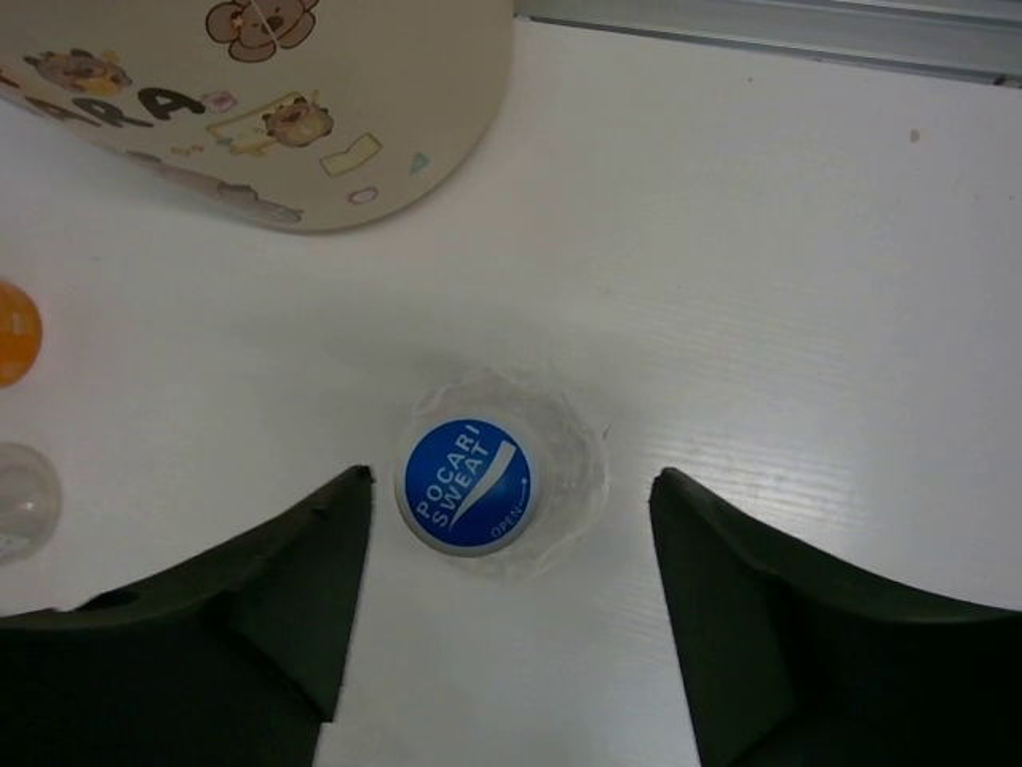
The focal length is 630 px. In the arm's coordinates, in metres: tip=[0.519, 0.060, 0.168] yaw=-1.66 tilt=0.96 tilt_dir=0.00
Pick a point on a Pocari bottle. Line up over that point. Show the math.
Pocari bottle: pixel (467, 486)
Spot straight below the gripper: (510, 482)
Error right in the picture ≈ -0.004 m
Error up in the picture ≈ 0.001 m
Picture right, in the arm's axes = (cos(yaw), sin(yaw)) = (cos(-1.66), sin(-1.66)) = (-0.089, -0.996)
Picture up, in the arm's axes = (-sin(yaw), cos(yaw)) = (0.996, -0.089)
Move = error right * picture right + error up * picture up = -0.004 * (-0.089, -0.996) + 0.001 * (0.996, -0.089) = (0.001, 0.004) m
Target = tip + move = (0.519, 0.060) + (0.001, 0.004) = (0.520, 0.064) m
Distance to move = sqrt(0.001^2 + 0.004^2) = 0.004 m
Already lined up (within 0.02 m)? 0.004 < 0.02, so yes
